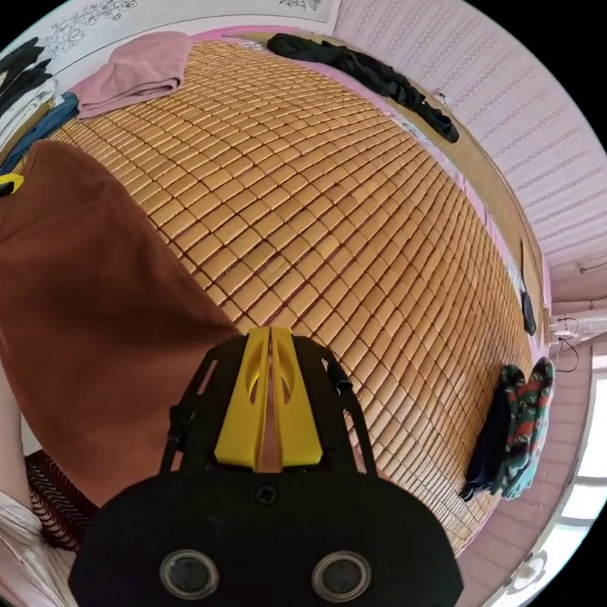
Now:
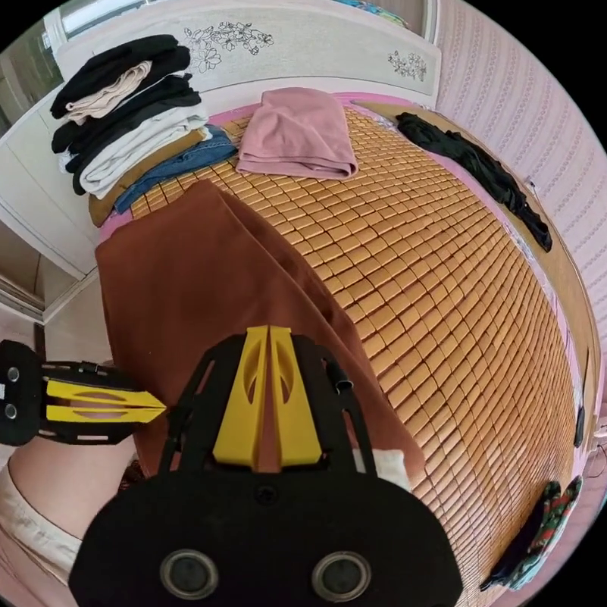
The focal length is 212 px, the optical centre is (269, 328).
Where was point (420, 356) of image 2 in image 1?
[232, 209]
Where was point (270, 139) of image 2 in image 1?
[107, 85]
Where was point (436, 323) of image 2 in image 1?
[256, 179]
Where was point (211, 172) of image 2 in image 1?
[60, 131]
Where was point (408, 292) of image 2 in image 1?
[219, 158]
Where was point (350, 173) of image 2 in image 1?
[175, 86]
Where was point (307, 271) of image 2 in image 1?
[92, 166]
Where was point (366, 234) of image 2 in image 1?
[180, 127]
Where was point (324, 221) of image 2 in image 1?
[140, 130]
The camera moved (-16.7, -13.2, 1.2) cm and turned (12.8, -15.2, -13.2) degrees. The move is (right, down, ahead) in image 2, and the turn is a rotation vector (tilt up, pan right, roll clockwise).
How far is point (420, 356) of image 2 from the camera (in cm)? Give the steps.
In image 1: (232, 209)
Lens distortion: too large to triangulate
Depth by eye ≈ 25.9 cm
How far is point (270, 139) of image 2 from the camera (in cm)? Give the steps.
In image 1: (107, 85)
Lens distortion: too large to triangulate
Depth by eye ≈ 35.6 cm
